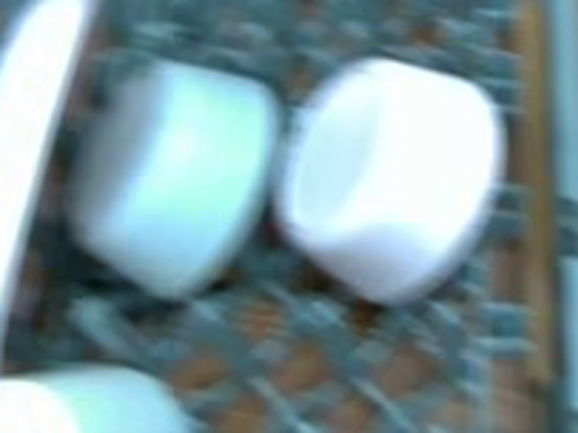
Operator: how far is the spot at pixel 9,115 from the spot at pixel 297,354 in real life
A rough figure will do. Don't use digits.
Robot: one hundred ninety-five millimetres
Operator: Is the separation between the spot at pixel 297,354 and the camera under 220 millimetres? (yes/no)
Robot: no
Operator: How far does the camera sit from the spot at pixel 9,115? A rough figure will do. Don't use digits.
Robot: three hundred sixty-two millimetres
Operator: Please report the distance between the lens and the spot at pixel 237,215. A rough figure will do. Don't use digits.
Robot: four hundred thirty millimetres
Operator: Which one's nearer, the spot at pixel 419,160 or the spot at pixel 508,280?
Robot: the spot at pixel 419,160
